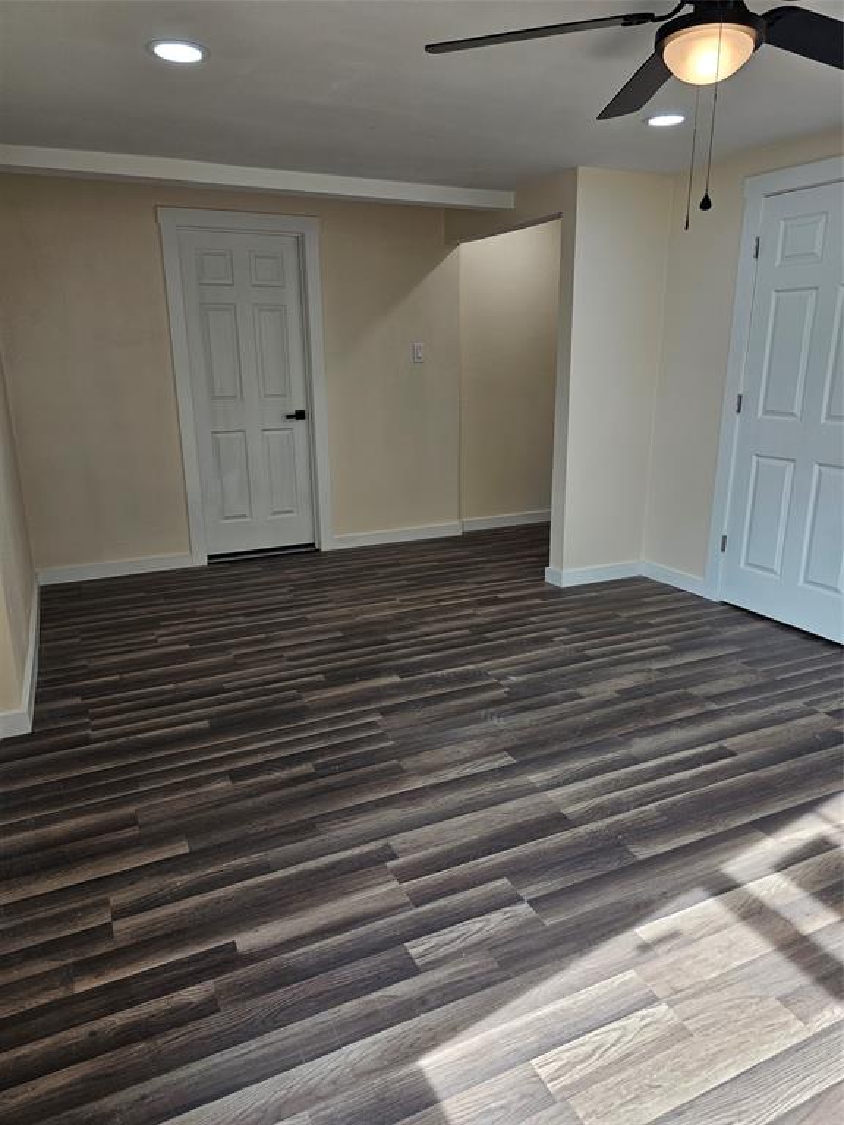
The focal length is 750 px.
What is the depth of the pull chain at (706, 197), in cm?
153.5
